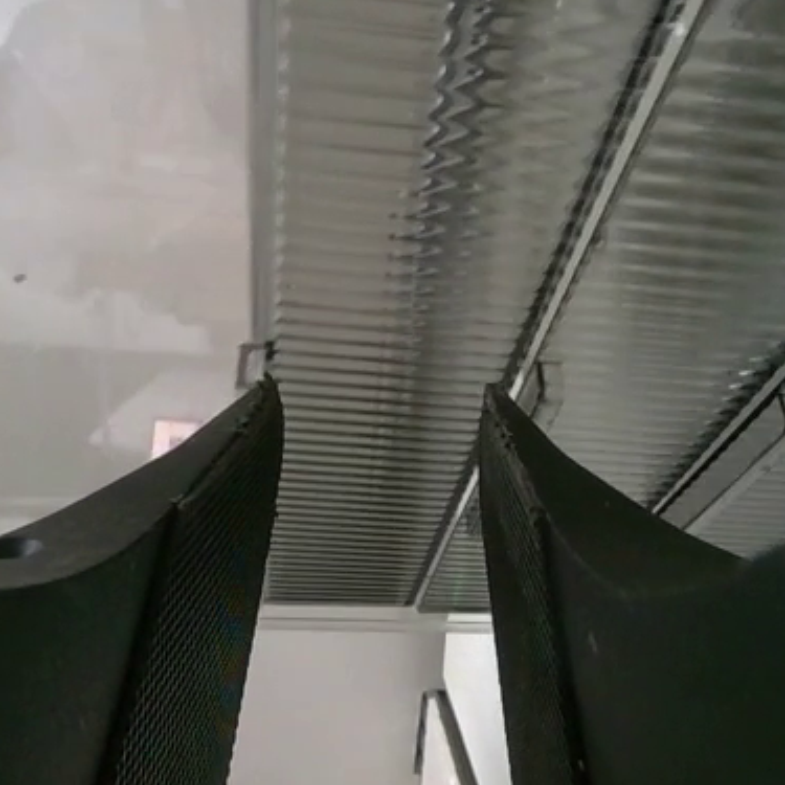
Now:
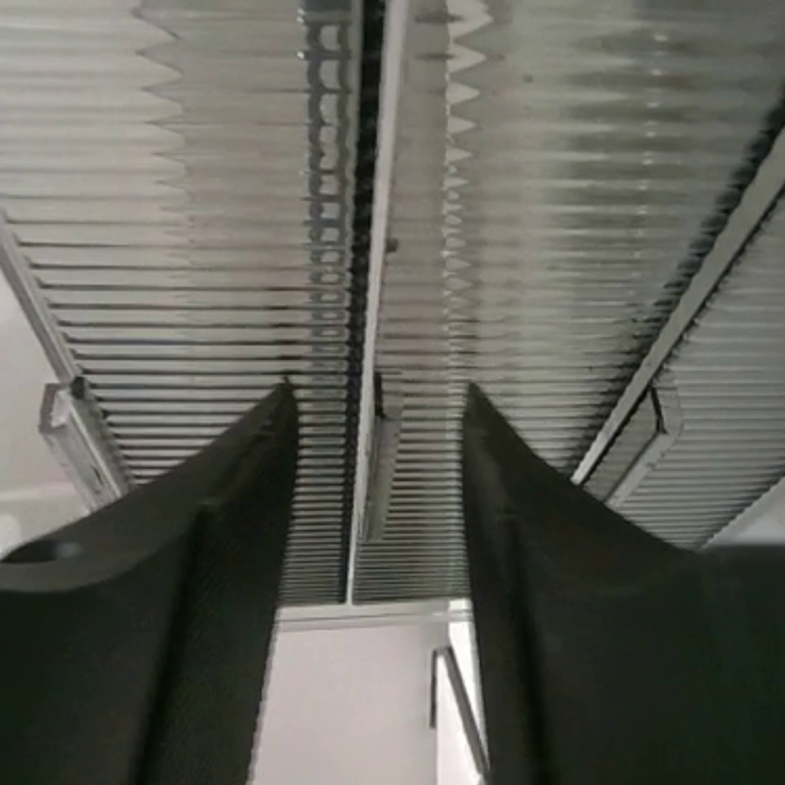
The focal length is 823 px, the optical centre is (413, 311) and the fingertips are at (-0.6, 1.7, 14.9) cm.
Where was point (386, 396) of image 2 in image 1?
[546, 386]
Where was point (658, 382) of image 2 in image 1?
out of view
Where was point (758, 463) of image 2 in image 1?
out of view
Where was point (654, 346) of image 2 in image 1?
out of view
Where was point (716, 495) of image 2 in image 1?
out of view
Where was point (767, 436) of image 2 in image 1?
out of view
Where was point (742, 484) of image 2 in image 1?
out of view
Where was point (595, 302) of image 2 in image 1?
[747, 307]
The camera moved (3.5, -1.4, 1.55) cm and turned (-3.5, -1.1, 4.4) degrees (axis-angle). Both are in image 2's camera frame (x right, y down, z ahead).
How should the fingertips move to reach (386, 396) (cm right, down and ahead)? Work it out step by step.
In image 1: (546, 386)
Lens distortion: small
Without the rotation = (546, 386) rotated by (3.5, 1.1, -4.4) degrees = (565, 325)
Disparity in x = 565 − 386 = 179 px
Pixels from centre = 565 − 413 = 152 px
Depth = (focal length × move right − pixels from centre × move ahead) ÷ disparity = (823 × 3.5 − 152 × 1.55) ÷ 179 = (2880.5 − 235.6) ÷ 179 = 2644.9 ÷ 179 = 14.8 cm
Right of the camera = (x − centre x) × depth ÷ focal length = (386 − 413) × 14.8 ÷ 823 = -0.5 cm
Down from the camera = (y − centre y) × depth ÷ focal length = (396 − 311) × 14.8 ÷ 823 = 1.5 cm
Offset = (right, down, depth) − fingertips = (-0.5, 1.5, 14.8) − (-0.6, 1.7, 14.9) = (0.1, -0.2, -0.1) cm
Would the fingertips close on that exact spot? yes
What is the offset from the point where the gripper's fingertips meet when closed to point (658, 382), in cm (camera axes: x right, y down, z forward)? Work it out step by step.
In image 1: out of view, so can't triangulate
Depth by eye ≈ 15.3 cm
Right of the camera = (x − centre x) × depth ÷ focal length = (658 − 413) × 15.3 ÷ 823 = 4.6 cm
Down from the camera = (y − centre y) × depth ÷ focal length = (382 − 311) × 15.3 ÷ 823 = 1.3 cm
Offset = (right, down, depth) − fingertips = (4.6, 1.3, 15.3) − (-0.6, 1.7, 14.9) = (5.2, -0.4, 0.4) cm
Would the fingertips close on that exact spot? no
